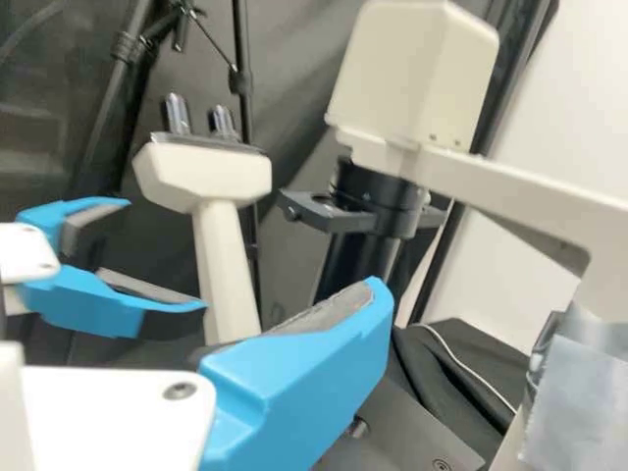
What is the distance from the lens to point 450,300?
1013 mm

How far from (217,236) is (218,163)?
0.074 metres

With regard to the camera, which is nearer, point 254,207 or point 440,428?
point 440,428

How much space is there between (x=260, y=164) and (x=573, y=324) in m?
0.351

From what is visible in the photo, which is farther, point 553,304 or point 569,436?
point 553,304

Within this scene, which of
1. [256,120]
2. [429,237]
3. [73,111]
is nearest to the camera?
[73,111]

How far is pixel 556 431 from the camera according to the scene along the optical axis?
157 mm

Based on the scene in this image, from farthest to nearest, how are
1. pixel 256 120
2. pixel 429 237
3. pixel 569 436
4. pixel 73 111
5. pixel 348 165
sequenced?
1. pixel 429 237
2. pixel 256 120
3. pixel 73 111
4. pixel 348 165
5. pixel 569 436

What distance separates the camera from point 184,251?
2.987 feet

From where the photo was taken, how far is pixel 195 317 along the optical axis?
0.306 meters

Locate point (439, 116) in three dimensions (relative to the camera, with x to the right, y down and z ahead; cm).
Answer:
(6.2, -6.1, 22.0)

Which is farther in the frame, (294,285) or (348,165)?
(294,285)

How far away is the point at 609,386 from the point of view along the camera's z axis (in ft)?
0.480

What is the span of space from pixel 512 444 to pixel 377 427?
0.145m

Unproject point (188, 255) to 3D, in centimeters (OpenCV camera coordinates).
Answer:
(-27.7, 4.4, 92.1)

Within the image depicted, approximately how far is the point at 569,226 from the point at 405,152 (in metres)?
0.087

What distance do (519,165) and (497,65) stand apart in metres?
0.217

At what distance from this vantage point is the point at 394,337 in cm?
79.5

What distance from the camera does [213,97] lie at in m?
0.764

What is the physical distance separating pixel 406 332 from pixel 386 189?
627 mm

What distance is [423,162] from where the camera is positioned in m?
0.221

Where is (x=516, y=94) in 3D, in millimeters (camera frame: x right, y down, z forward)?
(430, -305, 937)

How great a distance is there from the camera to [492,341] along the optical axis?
88.0cm
